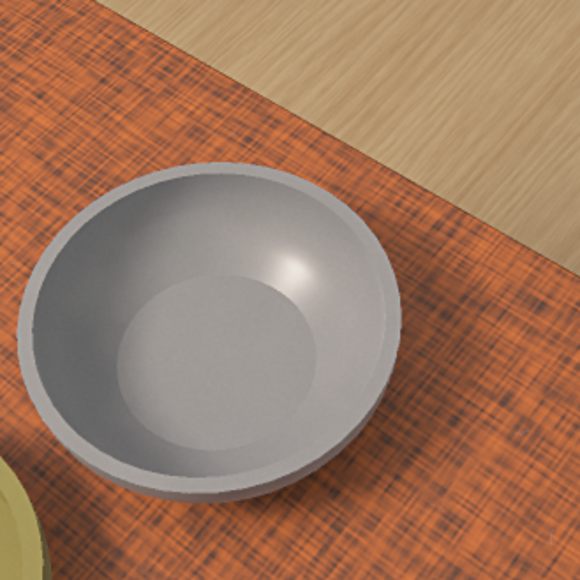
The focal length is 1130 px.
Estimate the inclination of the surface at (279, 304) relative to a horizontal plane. 1°
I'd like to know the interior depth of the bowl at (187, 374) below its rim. 2.0 cm
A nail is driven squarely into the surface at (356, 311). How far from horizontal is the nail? 45°
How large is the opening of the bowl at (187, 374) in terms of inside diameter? 7.6 cm
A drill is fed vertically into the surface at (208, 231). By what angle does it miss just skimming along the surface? 51°
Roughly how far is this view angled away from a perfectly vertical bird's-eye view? 33°
